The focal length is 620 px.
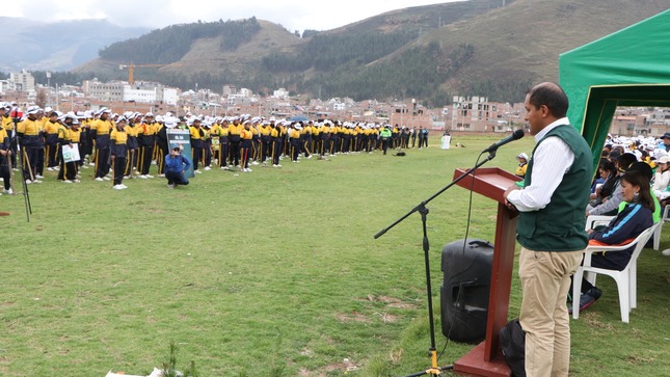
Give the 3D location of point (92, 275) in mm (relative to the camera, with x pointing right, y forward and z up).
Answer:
(-2665, 6836, -961)

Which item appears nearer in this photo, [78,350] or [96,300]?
[78,350]

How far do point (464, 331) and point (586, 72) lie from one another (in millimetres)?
3170

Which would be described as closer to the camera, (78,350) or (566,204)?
(566,204)

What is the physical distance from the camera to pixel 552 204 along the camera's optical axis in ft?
12.1

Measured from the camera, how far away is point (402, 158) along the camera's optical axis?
3216 centimetres

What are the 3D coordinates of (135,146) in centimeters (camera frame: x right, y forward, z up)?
(-545, 1695, 113)

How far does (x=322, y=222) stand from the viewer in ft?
35.9

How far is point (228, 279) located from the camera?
6.90 meters

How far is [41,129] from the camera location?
15.3 metres

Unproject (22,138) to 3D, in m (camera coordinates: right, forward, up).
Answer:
(-7.42, 14.73, 1.18)

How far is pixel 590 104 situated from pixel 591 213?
1.65 m

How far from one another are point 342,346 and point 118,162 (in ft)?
37.0

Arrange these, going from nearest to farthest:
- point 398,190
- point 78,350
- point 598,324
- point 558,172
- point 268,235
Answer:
point 558,172
point 78,350
point 598,324
point 268,235
point 398,190

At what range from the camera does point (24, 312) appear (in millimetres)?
5527

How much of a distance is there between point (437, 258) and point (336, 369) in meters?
4.11

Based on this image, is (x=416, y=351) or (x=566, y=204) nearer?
(x=566, y=204)

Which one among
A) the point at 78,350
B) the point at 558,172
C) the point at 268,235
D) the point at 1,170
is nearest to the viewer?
the point at 558,172

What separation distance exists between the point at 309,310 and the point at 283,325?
0.51m

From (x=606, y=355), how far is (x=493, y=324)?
1.24 metres

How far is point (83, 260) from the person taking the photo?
7516 millimetres

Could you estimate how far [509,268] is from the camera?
443cm

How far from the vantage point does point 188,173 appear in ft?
57.7
